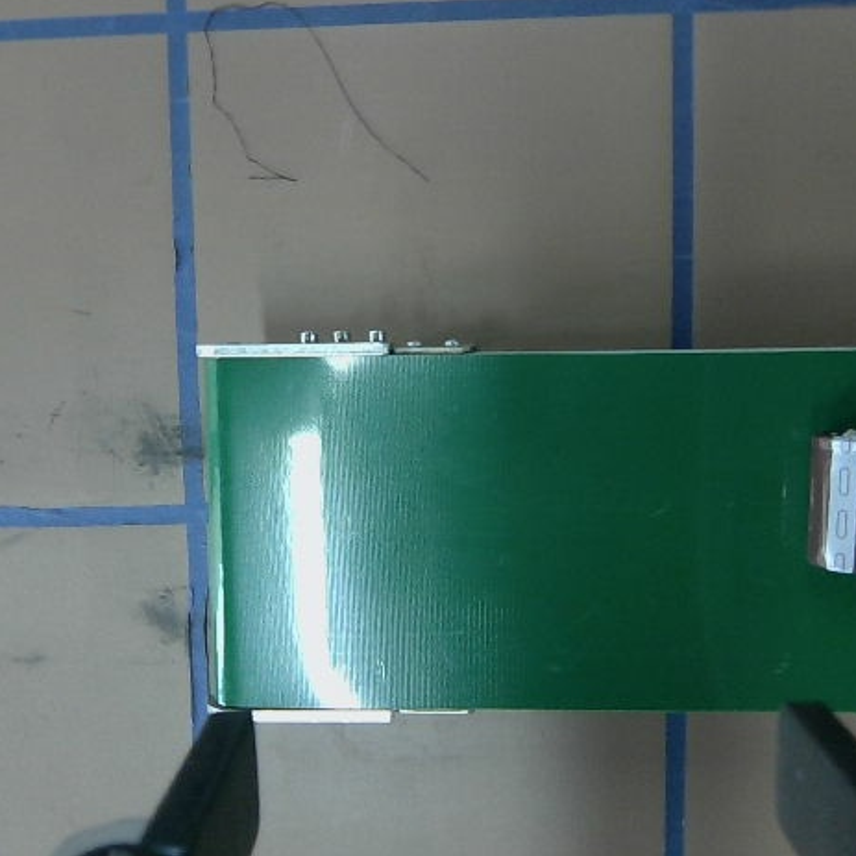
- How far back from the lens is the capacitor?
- It's roughly 331 mm from the lens.
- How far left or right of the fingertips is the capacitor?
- I'd say 146 mm to the right.
